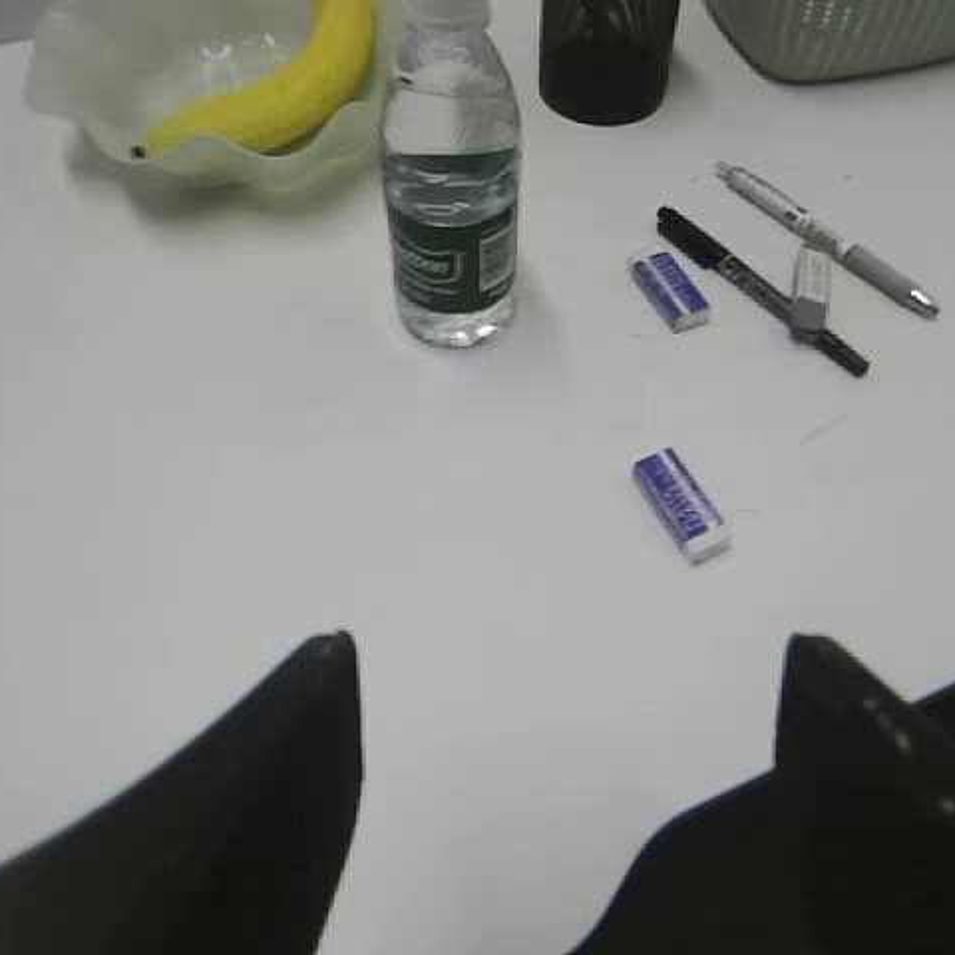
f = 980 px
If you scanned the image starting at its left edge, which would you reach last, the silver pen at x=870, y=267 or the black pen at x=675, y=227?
the silver pen

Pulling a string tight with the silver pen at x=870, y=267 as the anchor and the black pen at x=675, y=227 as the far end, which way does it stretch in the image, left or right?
left

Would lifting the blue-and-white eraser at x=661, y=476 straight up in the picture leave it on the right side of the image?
yes

